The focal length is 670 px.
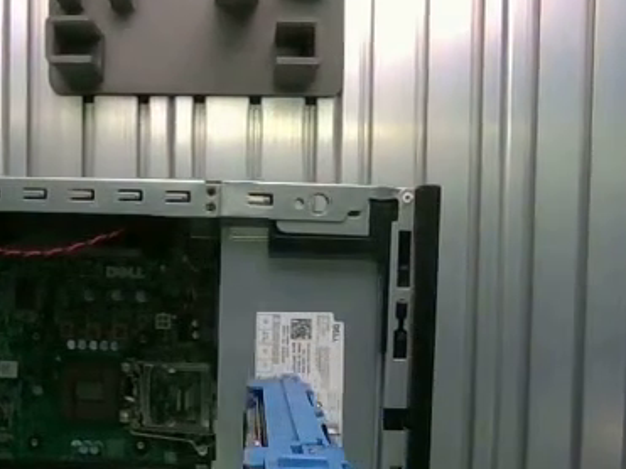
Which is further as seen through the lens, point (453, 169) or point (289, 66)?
point (453, 169)

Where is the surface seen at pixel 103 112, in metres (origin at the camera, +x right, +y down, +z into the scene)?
(-0.149, -0.087, 0.472)

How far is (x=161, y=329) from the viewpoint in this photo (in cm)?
44.9

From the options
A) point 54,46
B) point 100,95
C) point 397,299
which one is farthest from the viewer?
point 100,95

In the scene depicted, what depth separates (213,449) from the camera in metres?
0.452

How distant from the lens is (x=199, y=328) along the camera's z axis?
1.483ft

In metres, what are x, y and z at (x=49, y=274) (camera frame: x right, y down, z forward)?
(-0.182, 0.027, 0.445)

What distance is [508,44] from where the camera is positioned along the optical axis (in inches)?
19.84

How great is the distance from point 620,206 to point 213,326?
0.304 metres

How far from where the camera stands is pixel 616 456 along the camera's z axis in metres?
0.495

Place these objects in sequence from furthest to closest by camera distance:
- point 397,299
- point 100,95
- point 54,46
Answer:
1. point 100,95
2. point 54,46
3. point 397,299

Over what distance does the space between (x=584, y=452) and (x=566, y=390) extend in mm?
48

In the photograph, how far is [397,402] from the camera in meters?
0.314

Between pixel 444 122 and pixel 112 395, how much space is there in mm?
304

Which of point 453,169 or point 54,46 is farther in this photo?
point 453,169

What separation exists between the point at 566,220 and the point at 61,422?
0.386m

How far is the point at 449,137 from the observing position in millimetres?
495

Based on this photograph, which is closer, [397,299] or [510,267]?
[397,299]

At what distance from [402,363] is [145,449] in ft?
0.731

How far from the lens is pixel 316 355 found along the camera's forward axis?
1.054 feet

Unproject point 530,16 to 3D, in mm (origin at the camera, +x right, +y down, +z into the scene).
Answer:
(154, -155, 506)

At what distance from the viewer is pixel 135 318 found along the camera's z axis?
44.9 centimetres

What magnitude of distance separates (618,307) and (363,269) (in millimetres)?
266
